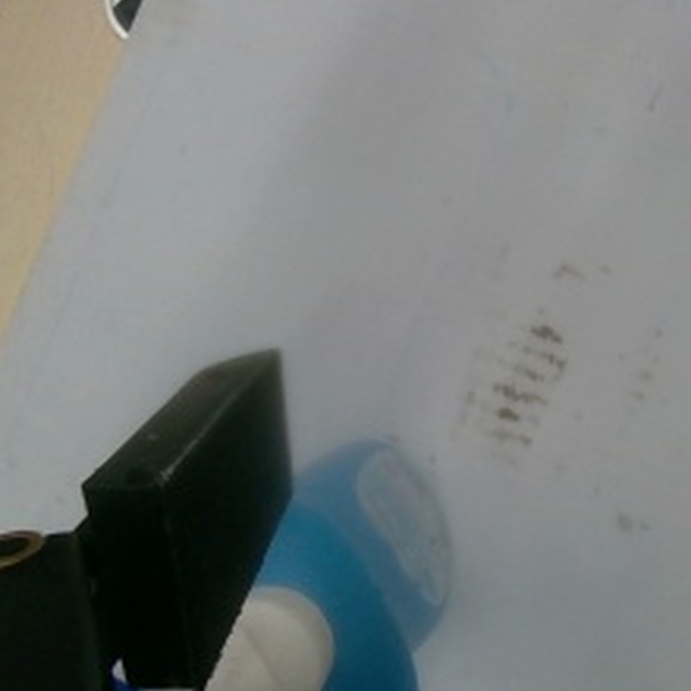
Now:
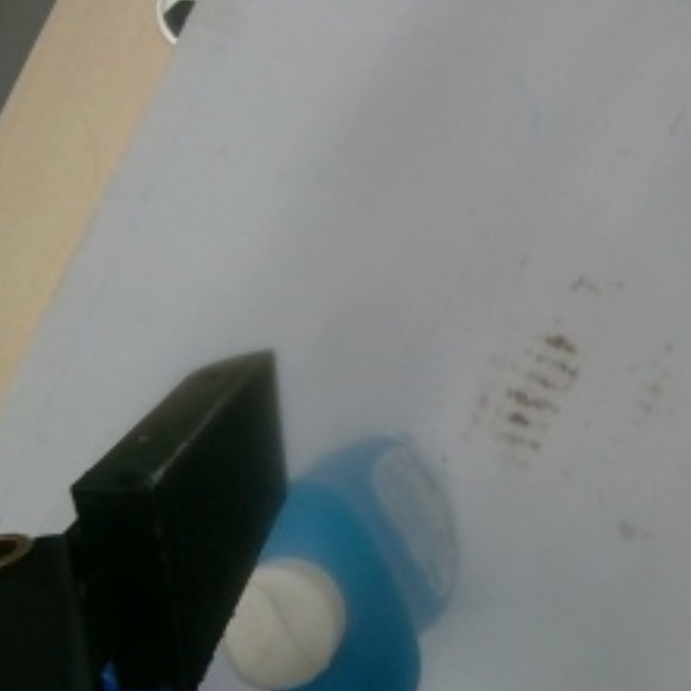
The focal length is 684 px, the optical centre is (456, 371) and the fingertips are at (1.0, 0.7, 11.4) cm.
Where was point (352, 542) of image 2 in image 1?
[337, 563]
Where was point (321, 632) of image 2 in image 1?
[308, 666]
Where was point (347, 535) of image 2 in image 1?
[331, 556]
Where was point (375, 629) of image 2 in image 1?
[366, 654]
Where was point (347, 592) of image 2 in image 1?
[333, 618]
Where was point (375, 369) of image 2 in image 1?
[356, 369]
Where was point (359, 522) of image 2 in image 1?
[344, 540]
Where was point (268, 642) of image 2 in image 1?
[250, 683]
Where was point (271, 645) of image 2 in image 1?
[254, 686]
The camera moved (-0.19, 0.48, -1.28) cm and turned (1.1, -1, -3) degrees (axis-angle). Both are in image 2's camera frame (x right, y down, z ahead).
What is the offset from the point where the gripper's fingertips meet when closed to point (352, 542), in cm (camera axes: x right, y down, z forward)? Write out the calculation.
Match in image 1: (337, 563)
Lens distortion: small
Corrected for the turn = (337, 563) rotated by (-1.1, 1, 3) degrees = (338, 570)
Disparity in y = 570 - 542 = 28 px
Pixels from centre = 570 - 371 = 199 px
Depth = (focal length * move down - pixels from centre * move ahead) / disparity = (684 * 0.48 - 199 * (-1.28)) / 28 = (328.32 - (-254.72)) / 28 = 583.04 / 28 = 20.8 cm
Right of the camera = (x - centre x) * depth / focal length = (352 - 456) * 20.8 / 684 = -3.2 cm
Down from the camera = (y - centre y) * depth / focal length = (542 - 371) * 20.8 / 684 = 5.2 cm
From the fingertips = (right, down, depth) - fingertips = (-3.2, 5.2, 20.8) - (1.0, 0.7, 11.4) = (-4.2, 4.5, 9.4) cm
Between the fingers? no
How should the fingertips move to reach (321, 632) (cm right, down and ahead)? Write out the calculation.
Match in image 1: (308, 666)
Lens distortion: small
Corrected for the turn = (308, 666) rotated by (-1.1, 1, 3) degrees = (304, 673)
Disparity in y = 673 - 632 = 41 px
Pixels from centre = 673 - 371 = 302 px
Depth = (focal length * move down - pixels from centre * move ahead) / disparity = (684 * 0.48 - 302 * (-1.28)) / 41 = (328.32 - (-386.56)) / 41 = 714.88 / 41 = 17.4 cm
Right of the camera = (x - centre x) * depth / focal length = (321 - 456) * 17.4 / 684 = -3.4 cm
Down from the camera = (y - centre y) * depth / focal length = (632 - 371) * 17.4 / 684 = 6.6 cm
From the fingertips = (right, down, depth) - fingertips = (-3.4, 6.6, 17.4) - (1.0, 0.7, 11.4) = (-4.4, 5.9, 6.0) cm
Between the fingers? no
